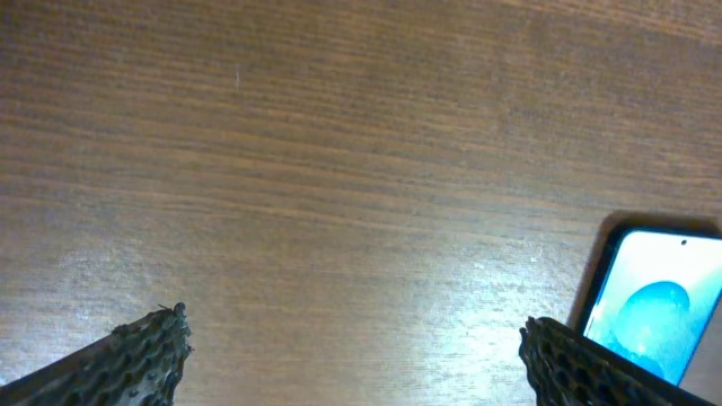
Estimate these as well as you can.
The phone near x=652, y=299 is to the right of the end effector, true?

Yep

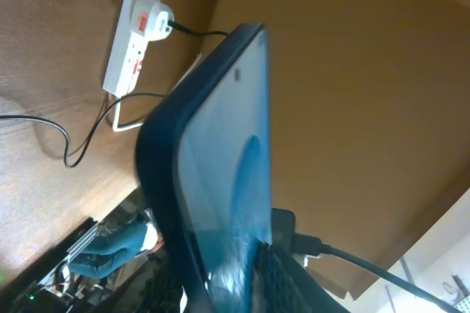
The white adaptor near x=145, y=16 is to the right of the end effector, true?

Nope

